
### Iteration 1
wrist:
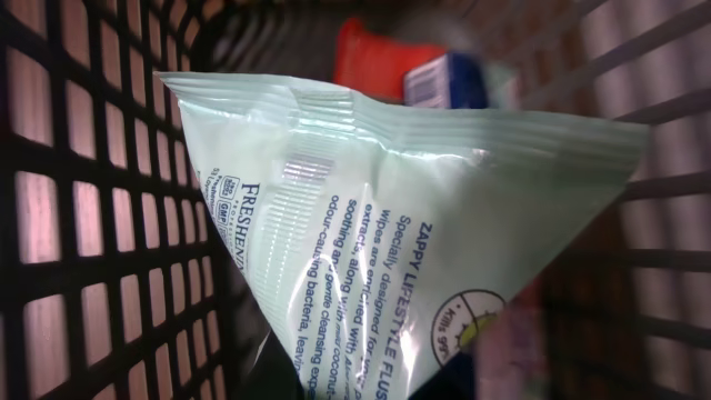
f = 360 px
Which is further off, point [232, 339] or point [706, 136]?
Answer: point [232, 339]
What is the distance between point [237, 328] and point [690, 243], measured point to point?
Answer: 28.3cm or so.
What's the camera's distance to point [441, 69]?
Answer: About 23.8cm.

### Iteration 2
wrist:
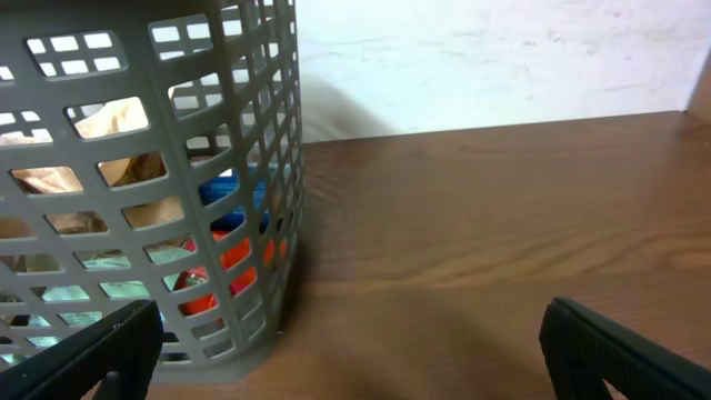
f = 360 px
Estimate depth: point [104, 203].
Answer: Somewhere near 15.0cm.
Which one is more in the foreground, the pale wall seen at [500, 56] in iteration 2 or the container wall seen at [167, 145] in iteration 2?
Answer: The container wall is closer to the camera.
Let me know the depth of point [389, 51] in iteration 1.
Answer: The depth is 27.7cm.
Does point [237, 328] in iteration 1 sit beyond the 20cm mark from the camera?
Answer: Yes.
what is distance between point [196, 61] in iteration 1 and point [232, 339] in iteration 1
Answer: Around 20.2cm.
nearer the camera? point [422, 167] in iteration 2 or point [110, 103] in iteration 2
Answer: point [110, 103] in iteration 2
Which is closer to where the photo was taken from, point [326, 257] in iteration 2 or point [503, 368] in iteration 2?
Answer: The closer one is point [503, 368] in iteration 2.
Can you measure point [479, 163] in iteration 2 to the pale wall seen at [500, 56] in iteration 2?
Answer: Roughly 18.5cm.
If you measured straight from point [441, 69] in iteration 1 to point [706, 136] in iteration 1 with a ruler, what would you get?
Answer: Somewhere around 13.9cm.
